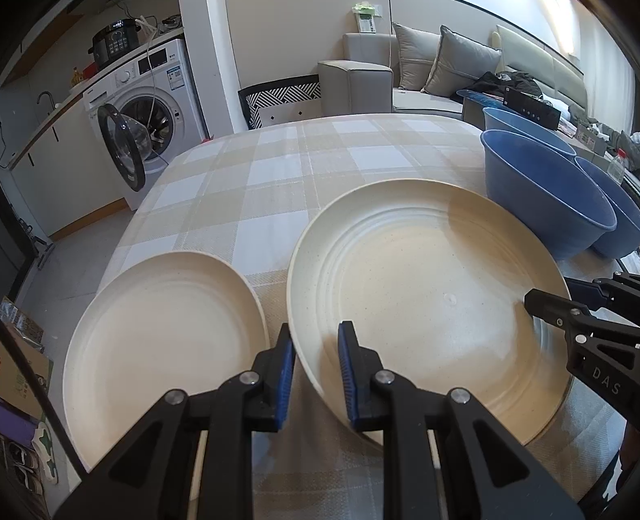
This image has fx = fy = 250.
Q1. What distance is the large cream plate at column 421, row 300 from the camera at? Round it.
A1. 15 cm.

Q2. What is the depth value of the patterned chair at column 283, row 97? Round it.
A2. 138 cm.

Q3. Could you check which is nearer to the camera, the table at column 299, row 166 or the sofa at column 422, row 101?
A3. The table.

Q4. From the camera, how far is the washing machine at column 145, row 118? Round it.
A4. 83 cm.

